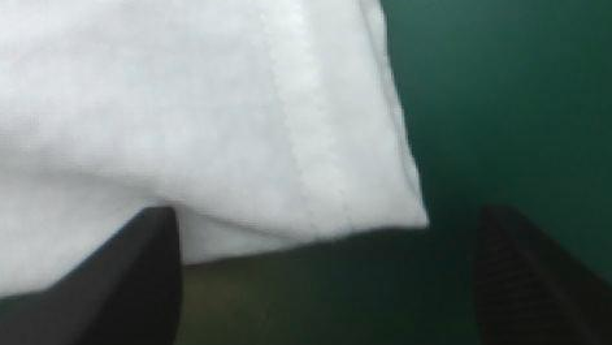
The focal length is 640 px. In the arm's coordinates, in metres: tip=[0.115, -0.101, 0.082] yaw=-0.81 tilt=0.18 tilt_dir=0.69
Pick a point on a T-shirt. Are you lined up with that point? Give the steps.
T-shirt: pixel (112, 24)
Where the gripper would land: (334, 245)
Error right in the picture: about -0.037 m
Error up in the picture: about 0.044 m
Picture right, in the arm's axes = (cos(yaw), sin(yaw)) = (cos(-0.81), sin(-0.81)) = (0.689, -0.724)
Picture up, in the arm's axes = (-sin(yaw), cos(yaw)) = (0.724, 0.689)
Move = error right * picture right + error up * picture up = -0.037 * (0.689, -0.724) + 0.044 * (0.724, 0.689) = (0.006, 0.057) m
Target = tip + move = (0.115, -0.101) + (0.006, 0.057) = (0.121, -0.044) m
Distance to move = sqrt(0.006^2 + 0.057^2) = 0.057 m
Lined up (within 0.02 m)? 0.057 >= 0.02, so no
